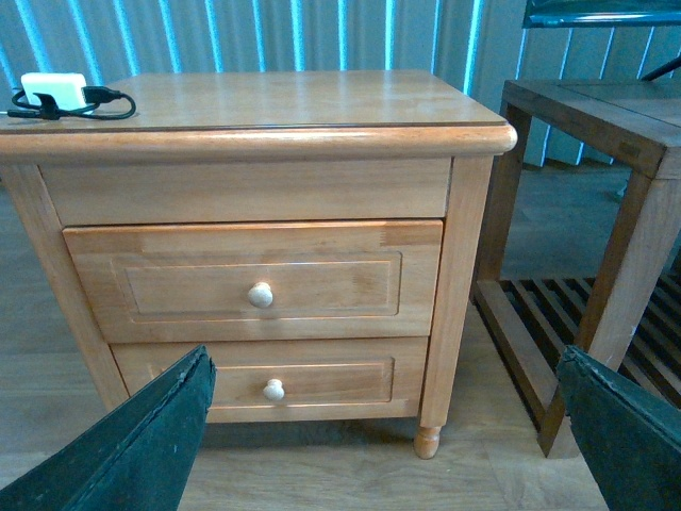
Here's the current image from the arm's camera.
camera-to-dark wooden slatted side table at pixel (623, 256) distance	46.2 cm.
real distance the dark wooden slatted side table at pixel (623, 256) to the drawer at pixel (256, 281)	39.8 cm.
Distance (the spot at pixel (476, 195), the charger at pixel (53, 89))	39.9 cm.
